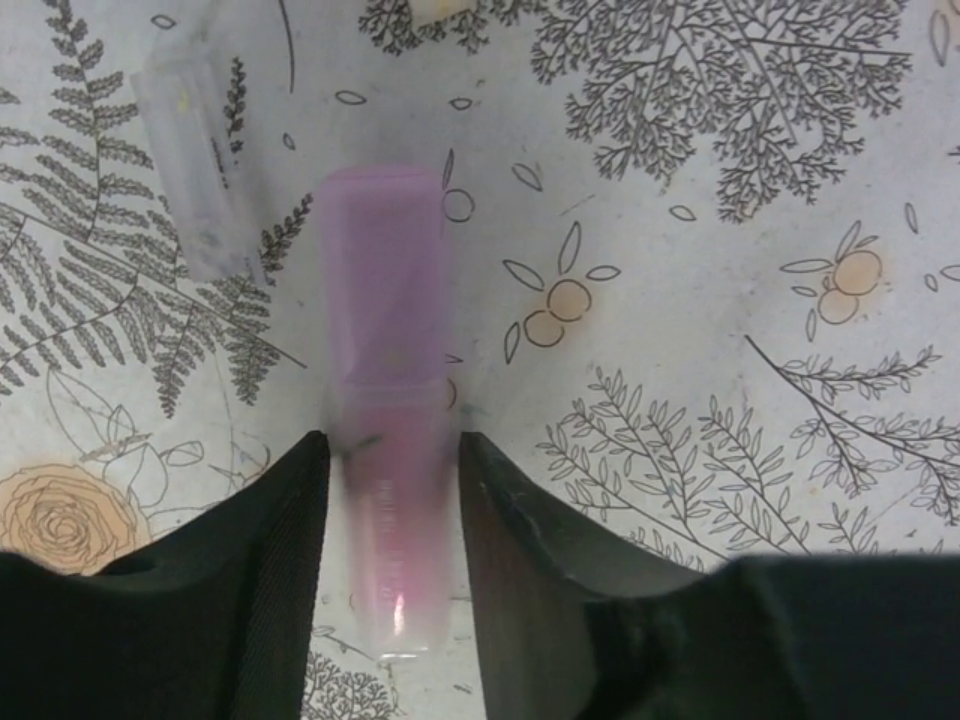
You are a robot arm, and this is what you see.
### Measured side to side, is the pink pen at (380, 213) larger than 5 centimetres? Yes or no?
No.

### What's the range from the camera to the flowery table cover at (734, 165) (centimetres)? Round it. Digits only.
13

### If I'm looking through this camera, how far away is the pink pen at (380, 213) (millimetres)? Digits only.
123

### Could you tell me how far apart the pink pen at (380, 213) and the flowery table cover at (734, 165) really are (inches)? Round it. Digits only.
3

